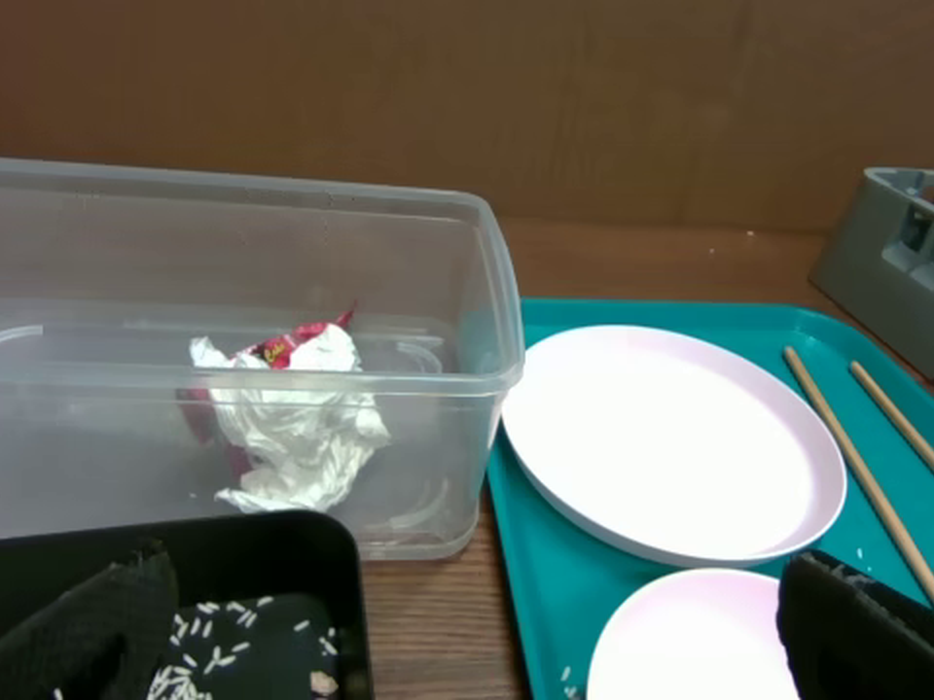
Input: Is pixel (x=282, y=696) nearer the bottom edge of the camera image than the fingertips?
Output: yes
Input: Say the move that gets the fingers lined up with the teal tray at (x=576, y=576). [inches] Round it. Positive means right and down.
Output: [2, 6]
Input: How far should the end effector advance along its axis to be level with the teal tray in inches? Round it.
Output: 6
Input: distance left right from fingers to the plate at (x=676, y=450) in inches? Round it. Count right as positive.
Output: 4
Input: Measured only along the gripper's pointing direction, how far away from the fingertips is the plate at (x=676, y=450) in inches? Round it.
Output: 9
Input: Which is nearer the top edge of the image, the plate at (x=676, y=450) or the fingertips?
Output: the plate at (x=676, y=450)
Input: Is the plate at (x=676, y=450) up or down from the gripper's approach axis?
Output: down
